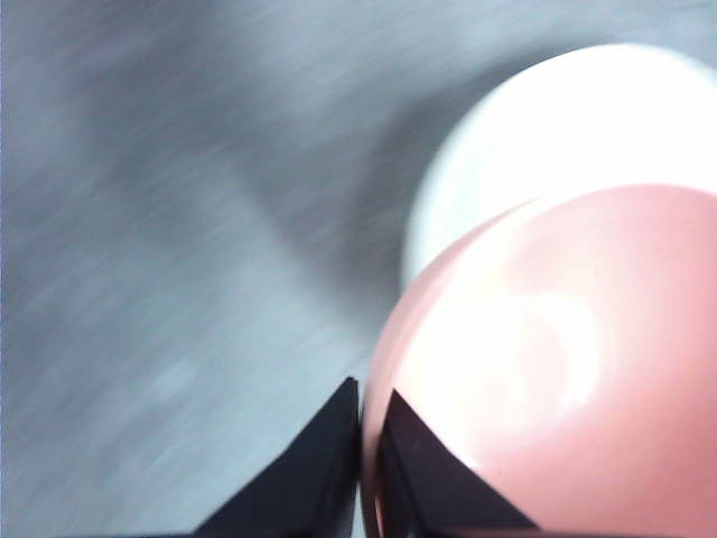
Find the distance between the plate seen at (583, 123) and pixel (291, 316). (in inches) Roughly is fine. 7
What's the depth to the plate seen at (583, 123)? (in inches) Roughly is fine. 10
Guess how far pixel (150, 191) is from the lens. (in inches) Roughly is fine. 9
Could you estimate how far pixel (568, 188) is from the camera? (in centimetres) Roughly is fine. 12
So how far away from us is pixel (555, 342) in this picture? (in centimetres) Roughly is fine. 16
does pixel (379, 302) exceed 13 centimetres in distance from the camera Yes
